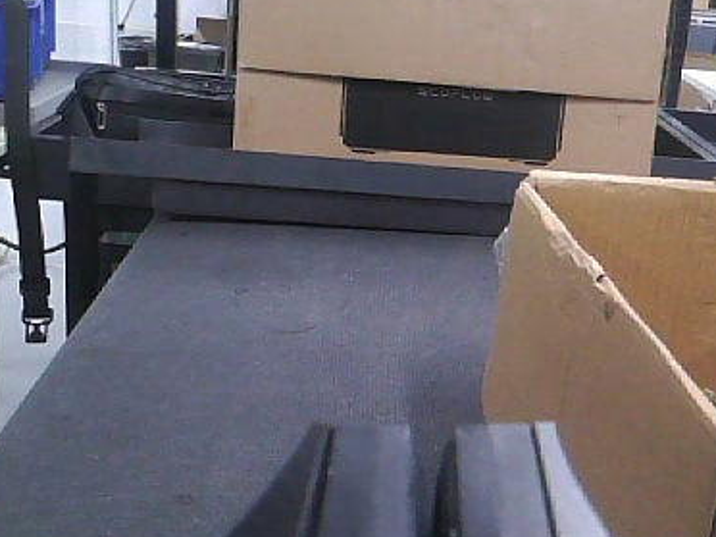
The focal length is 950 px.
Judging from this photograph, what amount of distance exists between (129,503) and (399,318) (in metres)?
0.341

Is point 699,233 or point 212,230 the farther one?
point 212,230

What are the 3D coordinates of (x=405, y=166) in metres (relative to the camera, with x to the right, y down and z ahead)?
(0.051, -0.110, 1.023)

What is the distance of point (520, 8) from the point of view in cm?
103.3

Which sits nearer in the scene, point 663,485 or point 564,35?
point 663,485

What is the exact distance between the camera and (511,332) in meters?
0.618

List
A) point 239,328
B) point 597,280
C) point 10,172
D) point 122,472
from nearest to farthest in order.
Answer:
point 597,280, point 122,472, point 239,328, point 10,172

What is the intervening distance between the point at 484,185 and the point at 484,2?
20.2 centimetres

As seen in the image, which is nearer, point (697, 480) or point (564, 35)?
point (697, 480)

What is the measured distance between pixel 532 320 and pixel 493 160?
55.5cm

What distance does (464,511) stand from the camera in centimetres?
8.6

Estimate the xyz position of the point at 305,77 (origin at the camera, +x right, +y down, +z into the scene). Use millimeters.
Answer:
(-60, -215, 1066)

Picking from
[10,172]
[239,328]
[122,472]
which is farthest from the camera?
[10,172]

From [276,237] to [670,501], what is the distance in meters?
0.705

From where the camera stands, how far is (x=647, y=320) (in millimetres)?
628

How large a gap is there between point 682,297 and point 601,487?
0.250 metres

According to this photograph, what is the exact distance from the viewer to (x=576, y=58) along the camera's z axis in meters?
1.057

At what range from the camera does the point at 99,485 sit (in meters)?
0.573

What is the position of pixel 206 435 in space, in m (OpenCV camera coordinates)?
(-0.098, 0.109, 0.636)

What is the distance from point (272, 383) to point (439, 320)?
19.6 cm

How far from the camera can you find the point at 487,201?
104.6 cm

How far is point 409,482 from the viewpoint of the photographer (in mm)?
91

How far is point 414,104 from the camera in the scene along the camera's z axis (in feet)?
3.513
